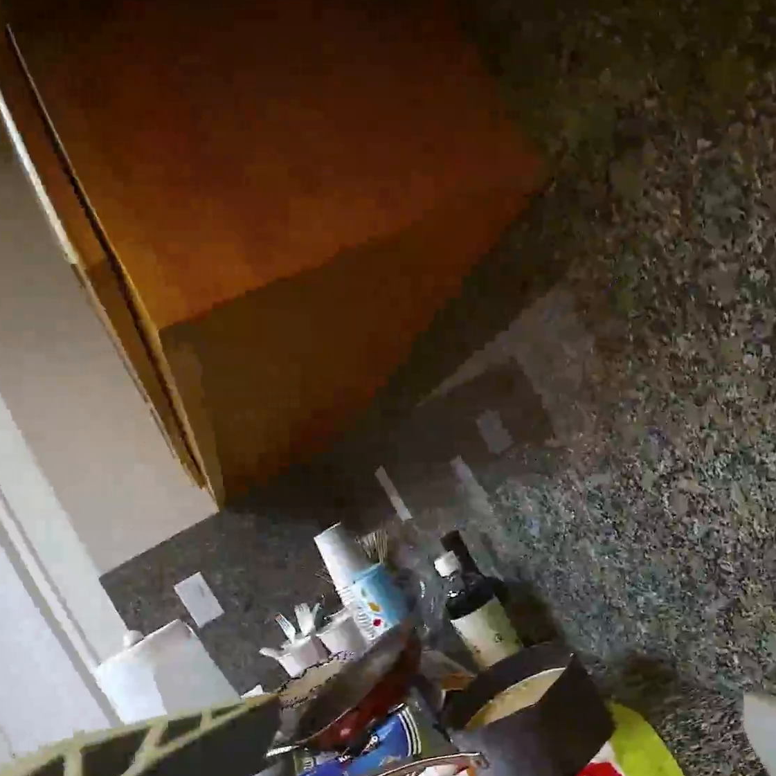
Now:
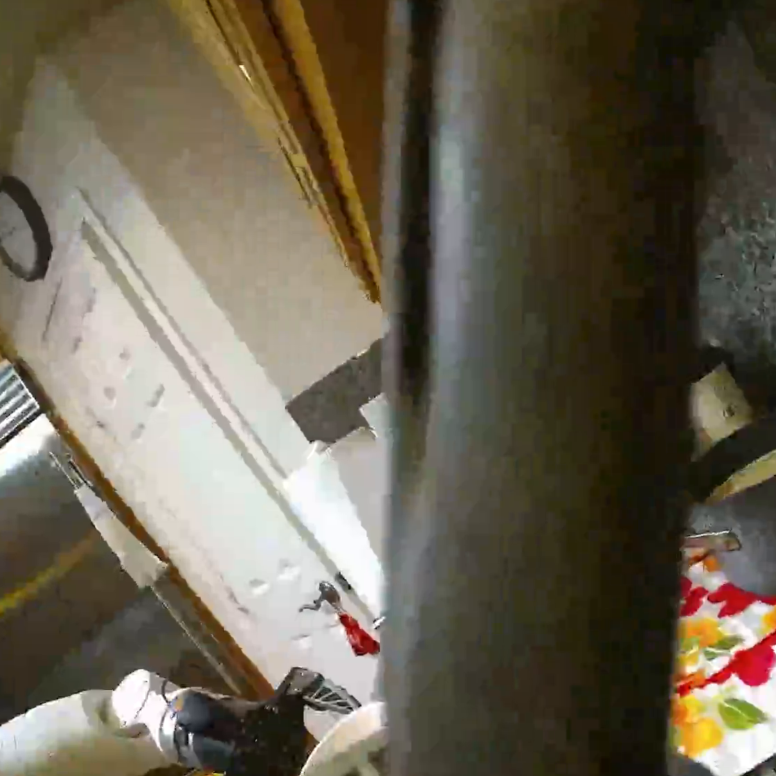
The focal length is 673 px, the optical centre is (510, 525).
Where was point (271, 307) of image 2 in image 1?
[97, 481]
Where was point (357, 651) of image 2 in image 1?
out of view
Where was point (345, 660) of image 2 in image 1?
out of view
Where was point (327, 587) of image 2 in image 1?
hidden
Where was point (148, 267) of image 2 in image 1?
out of view
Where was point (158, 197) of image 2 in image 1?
out of view
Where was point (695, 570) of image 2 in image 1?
out of view
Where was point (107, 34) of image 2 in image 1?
out of view
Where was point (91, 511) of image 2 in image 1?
out of view
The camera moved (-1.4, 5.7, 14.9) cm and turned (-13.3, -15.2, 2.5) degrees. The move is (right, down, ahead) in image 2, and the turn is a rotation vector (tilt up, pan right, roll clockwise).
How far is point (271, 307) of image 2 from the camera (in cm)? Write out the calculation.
Same point in image 1: (97, 481)
Lens distortion: too large to triangulate
Depth by eye ≈ 148.1 cm
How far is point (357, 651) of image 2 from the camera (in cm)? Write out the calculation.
Same point in image 1: out of view, so can't triangulate
Depth by eye ≈ 184.0 cm
